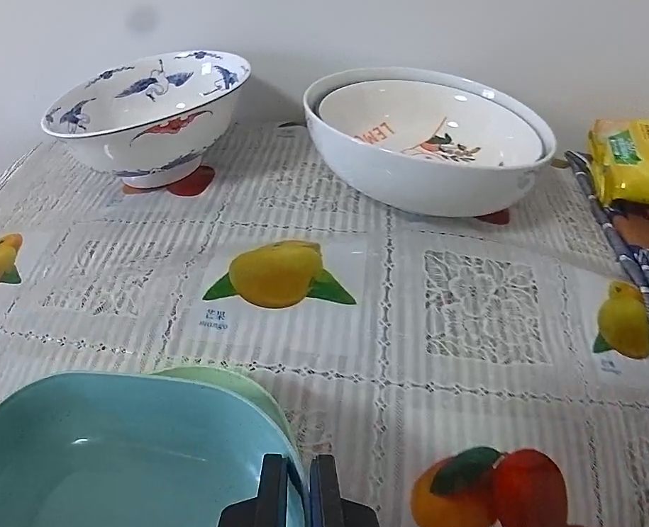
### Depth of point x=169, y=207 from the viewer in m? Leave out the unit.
0.332

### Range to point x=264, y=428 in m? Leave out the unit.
0.133

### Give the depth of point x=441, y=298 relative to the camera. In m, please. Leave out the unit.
0.262

